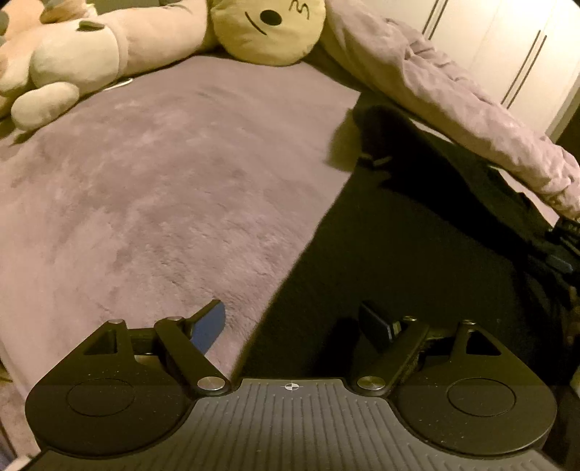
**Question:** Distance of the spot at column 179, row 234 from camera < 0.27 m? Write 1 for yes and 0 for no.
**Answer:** 1

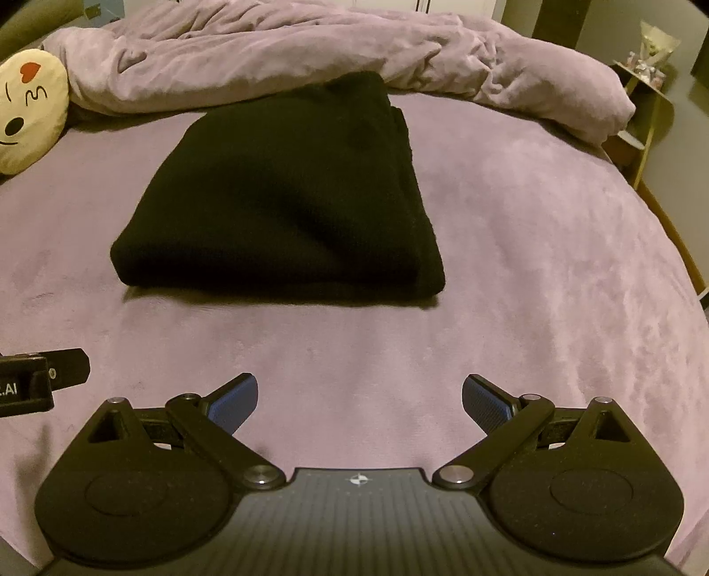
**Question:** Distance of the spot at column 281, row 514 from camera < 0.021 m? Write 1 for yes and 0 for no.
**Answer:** 0

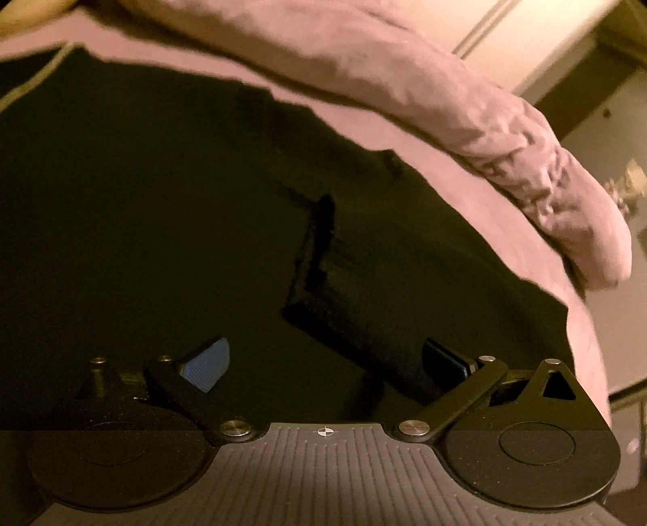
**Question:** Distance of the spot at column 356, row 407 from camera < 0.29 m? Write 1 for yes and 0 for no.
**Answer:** 1

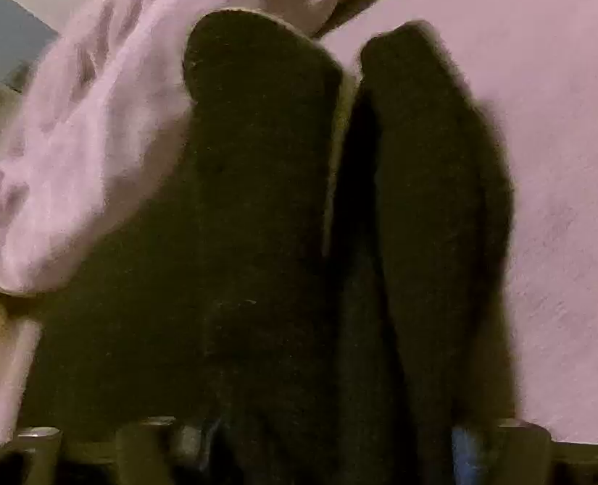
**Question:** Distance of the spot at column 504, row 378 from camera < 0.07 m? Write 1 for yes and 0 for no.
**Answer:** 0

